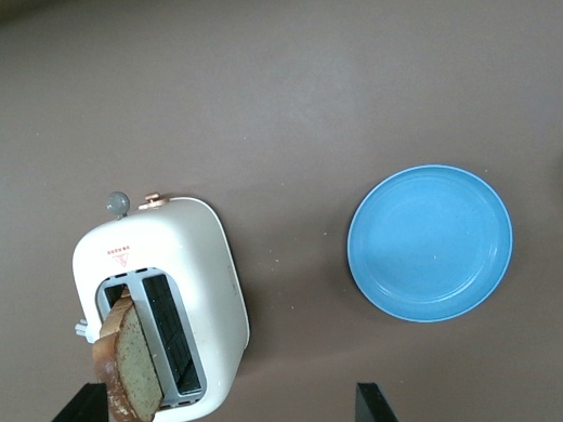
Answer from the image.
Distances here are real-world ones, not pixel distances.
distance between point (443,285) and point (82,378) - 53.1 cm
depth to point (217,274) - 46.2 cm
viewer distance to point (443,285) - 54.8 cm
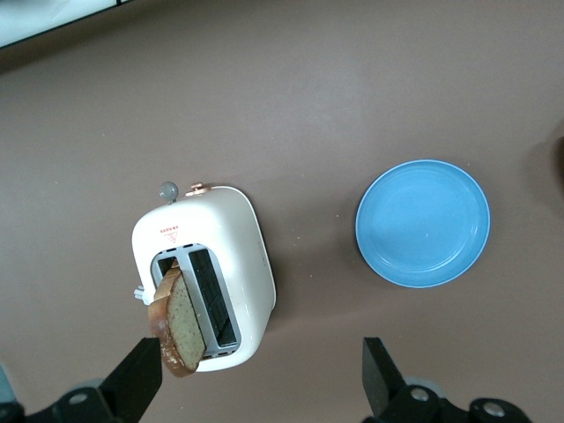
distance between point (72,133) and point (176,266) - 32.3 cm
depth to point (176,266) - 43.5 cm
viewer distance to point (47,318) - 63.8 cm
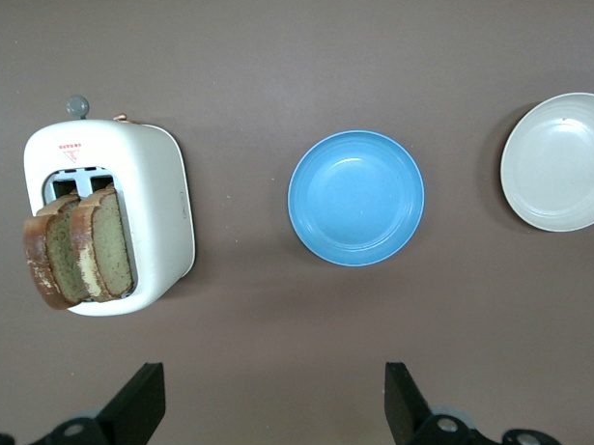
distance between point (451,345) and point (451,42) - 46.6 cm
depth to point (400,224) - 56.7 cm
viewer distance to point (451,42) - 52.8 cm
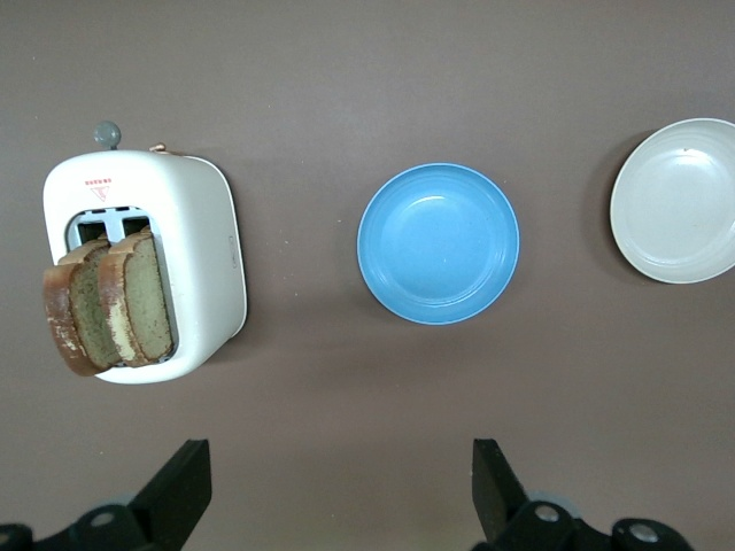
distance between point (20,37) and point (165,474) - 62.8 cm
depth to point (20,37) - 51.8 cm
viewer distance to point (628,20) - 51.7 cm
